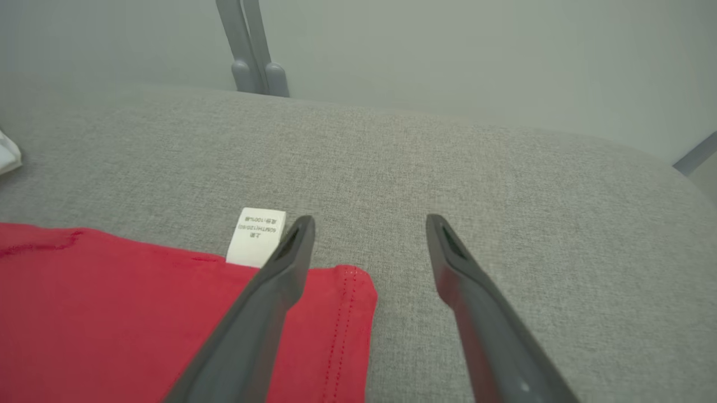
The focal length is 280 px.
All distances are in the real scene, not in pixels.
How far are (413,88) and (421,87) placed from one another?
0.01m

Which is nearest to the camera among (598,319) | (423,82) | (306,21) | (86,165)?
(598,319)

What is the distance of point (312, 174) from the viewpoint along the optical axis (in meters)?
0.20

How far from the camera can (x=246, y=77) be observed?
22.26 inches

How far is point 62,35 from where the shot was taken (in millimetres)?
537

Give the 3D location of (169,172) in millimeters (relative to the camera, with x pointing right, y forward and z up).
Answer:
(-135, 196, 21)

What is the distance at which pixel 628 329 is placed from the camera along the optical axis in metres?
0.15

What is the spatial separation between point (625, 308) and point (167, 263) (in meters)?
0.26

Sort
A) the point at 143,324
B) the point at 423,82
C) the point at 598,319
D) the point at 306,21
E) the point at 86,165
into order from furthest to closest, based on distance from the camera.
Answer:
the point at 423,82 > the point at 306,21 > the point at 86,165 > the point at 598,319 > the point at 143,324

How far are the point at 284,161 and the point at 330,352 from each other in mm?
138

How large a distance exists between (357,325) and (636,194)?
250mm

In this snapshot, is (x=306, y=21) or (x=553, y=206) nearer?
(x=553, y=206)

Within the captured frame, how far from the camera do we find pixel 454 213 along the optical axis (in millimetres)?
189

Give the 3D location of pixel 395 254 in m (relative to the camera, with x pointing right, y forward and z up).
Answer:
(0.022, 0.167, -0.032)

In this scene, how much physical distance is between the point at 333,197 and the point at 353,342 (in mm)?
94

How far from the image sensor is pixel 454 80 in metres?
0.52

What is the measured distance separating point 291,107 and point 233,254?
0.549 feet

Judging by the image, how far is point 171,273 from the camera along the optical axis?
0.15 m

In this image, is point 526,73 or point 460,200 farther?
point 526,73

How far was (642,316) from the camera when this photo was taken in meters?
0.15

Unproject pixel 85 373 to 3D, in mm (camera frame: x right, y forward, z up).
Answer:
(-123, 117, -78)

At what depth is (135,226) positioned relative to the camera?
0.551 ft

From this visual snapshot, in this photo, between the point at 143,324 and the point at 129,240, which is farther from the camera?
the point at 129,240
